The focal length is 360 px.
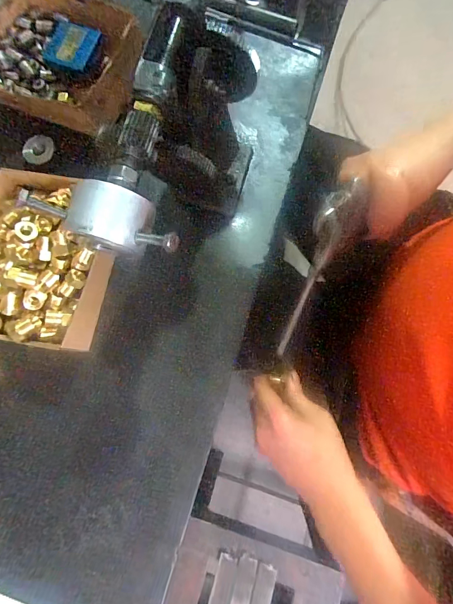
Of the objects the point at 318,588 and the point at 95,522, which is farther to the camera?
the point at 318,588

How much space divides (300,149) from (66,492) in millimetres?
415

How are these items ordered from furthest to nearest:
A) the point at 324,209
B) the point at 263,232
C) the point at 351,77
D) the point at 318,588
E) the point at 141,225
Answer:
the point at 351,77
the point at 318,588
the point at 263,232
the point at 324,209
the point at 141,225

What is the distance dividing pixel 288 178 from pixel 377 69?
3.548 feet

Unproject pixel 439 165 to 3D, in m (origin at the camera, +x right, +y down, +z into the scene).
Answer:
(0.175, -0.113, 0.287)

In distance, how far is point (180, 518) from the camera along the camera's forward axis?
13.29 inches

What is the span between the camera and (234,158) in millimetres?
374

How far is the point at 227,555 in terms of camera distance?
52.8cm

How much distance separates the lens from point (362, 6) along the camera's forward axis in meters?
1.082

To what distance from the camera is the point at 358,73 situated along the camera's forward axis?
112.9cm

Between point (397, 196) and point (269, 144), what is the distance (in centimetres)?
15.5

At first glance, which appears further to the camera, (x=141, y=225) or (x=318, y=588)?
(x=318, y=588)

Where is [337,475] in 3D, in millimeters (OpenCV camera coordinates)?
(92, 143, 307)

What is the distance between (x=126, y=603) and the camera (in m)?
0.325

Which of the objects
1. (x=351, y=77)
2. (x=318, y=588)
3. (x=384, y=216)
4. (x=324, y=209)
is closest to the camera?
(x=324, y=209)

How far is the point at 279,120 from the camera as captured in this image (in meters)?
0.393

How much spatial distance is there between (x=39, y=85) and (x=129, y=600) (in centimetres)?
52.3

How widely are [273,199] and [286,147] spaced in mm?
65

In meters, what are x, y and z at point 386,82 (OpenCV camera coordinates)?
(0.539, -0.741, 1.154)

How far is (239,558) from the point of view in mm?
528

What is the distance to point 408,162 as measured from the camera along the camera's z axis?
11.37 inches

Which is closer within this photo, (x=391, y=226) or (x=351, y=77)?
(x=391, y=226)

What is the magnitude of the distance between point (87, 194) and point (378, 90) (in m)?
1.312
